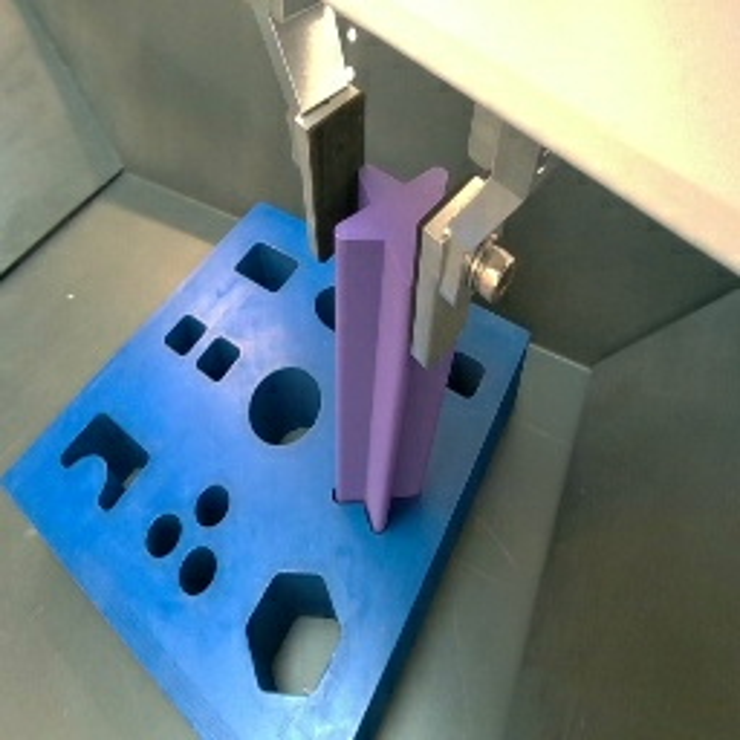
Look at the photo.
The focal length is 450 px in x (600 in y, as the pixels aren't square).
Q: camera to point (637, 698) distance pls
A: 176 millimetres
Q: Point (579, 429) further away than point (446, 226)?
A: yes
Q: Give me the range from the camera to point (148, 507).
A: 241 millimetres
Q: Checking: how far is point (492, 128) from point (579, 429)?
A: 229 millimetres
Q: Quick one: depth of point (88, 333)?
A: 386 millimetres
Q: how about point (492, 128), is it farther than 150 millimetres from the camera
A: no
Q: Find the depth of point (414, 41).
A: 91 millimetres
